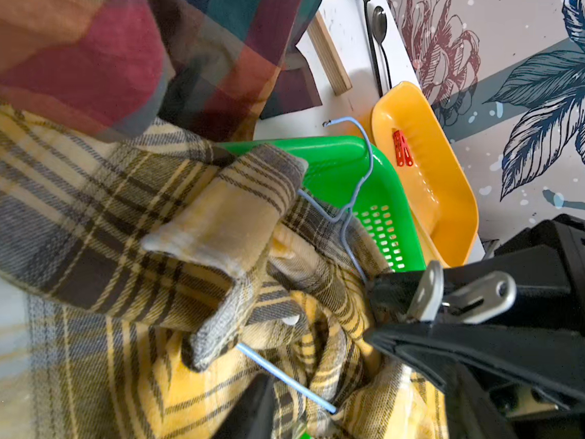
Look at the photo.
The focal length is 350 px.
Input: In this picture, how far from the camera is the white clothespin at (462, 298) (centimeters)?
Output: Approximately 12.9 centimeters.
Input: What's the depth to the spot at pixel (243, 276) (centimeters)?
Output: That's 16.7 centimeters.
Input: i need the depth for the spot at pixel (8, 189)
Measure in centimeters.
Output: I'd estimate 15.0 centimeters.
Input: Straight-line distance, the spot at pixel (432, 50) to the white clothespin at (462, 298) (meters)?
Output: Somewhere around 0.651 meters.
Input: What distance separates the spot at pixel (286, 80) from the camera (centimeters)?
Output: Somewhere near 40.1 centimeters.
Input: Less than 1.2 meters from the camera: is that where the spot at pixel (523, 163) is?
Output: Yes
